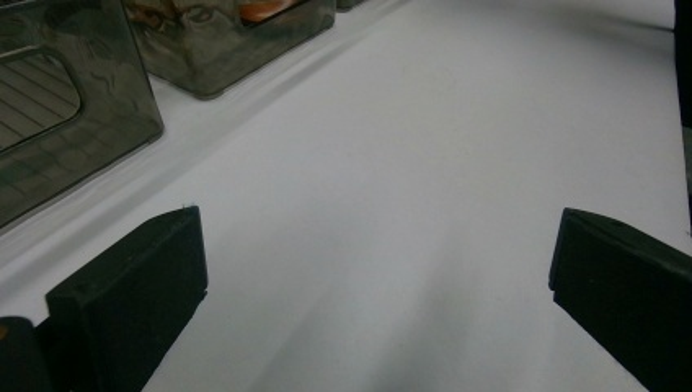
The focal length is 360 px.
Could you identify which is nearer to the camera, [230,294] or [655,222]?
[230,294]

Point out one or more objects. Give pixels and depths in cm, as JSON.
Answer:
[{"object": "bins", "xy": [66, 131], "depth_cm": 15.0}]

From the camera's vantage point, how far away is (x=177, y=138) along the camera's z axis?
7.72 inches

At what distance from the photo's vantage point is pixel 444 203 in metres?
0.180

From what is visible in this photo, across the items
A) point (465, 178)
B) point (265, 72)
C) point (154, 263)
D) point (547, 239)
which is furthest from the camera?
point (265, 72)

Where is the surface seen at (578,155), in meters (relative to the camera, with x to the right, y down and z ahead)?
(0.141, -0.025, 0.213)

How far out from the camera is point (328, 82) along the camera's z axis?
0.245 m

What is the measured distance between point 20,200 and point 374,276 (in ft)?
0.494

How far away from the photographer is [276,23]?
23.7 centimetres

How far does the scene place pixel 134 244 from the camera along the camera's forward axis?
6.7cm

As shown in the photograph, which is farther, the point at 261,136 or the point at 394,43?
the point at 394,43

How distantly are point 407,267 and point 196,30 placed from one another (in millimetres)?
164

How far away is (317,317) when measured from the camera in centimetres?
13.5

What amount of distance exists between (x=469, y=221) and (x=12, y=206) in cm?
19.9

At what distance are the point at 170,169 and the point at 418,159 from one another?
0.132 meters

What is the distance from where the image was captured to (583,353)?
0.437 feet

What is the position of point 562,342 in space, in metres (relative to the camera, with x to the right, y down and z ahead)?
(0.083, 0.056, 0.136)

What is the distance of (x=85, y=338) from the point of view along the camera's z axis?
50mm
